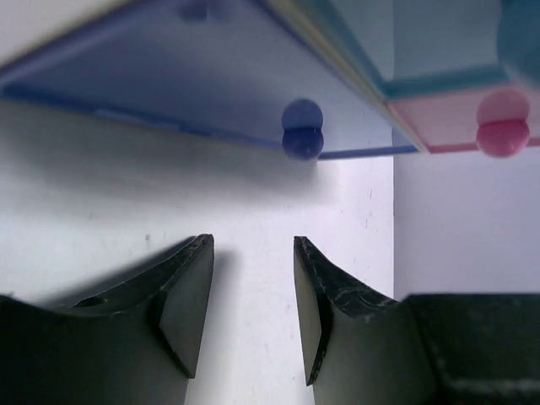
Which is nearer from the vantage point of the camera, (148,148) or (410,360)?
(410,360)

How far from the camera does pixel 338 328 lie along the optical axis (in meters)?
0.071

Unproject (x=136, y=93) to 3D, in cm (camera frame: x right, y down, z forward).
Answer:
(-3.6, -3.2, 9.3)

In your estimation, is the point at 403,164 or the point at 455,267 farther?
the point at 403,164

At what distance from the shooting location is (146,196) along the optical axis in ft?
0.419

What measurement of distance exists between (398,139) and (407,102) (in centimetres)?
8.1

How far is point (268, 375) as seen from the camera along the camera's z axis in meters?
0.203

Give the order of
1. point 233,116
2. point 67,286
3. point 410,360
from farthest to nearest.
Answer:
point 233,116 > point 67,286 > point 410,360

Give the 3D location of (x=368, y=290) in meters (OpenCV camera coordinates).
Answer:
(0.027, 0.022, 0.085)

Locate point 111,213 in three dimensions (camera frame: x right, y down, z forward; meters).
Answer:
(-0.053, 0.003, 0.115)

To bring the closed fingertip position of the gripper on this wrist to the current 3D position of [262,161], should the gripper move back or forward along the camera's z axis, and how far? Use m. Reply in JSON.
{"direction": "forward", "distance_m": 0.053}

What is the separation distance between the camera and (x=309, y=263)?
4.35 inches

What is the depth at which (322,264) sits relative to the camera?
4.18 inches

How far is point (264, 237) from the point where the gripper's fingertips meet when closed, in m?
0.052

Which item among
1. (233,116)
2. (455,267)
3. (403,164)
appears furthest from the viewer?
(403,164)

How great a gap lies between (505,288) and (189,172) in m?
0.573

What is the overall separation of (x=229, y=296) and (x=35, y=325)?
0.432ft

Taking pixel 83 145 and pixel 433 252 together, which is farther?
pixel 433 252

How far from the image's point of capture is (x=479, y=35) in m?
0.066

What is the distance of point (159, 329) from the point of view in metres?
0.085

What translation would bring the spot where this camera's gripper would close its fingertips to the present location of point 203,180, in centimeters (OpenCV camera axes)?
(-2.3, -2.8, 0.7)

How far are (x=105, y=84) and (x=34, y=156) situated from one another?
0.031 meters

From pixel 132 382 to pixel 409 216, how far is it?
0.602 m

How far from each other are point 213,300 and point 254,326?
0.042m

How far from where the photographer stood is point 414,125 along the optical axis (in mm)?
133

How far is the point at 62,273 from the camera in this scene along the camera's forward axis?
0.100 m

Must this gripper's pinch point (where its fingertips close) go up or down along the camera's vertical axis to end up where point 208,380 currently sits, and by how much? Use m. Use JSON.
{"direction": "down", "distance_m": 0.066}
